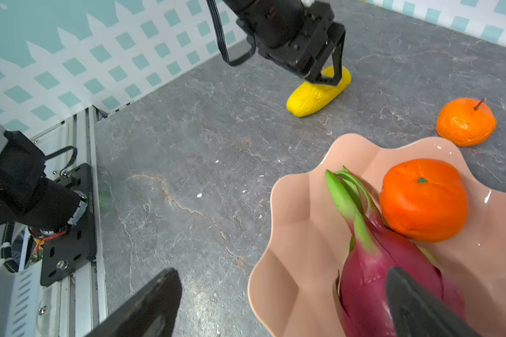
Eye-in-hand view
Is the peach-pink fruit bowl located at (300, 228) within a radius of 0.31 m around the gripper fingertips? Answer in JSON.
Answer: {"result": true}
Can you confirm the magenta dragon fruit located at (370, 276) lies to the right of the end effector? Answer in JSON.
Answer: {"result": true}
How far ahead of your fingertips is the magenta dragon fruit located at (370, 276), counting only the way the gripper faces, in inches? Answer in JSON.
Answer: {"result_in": 1.7}
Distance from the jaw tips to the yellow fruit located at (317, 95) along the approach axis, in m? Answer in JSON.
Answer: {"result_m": 0.289}
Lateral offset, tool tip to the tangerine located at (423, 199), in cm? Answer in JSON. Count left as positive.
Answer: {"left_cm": -11.9}
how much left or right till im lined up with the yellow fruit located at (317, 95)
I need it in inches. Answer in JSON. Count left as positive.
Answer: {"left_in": -2.3}
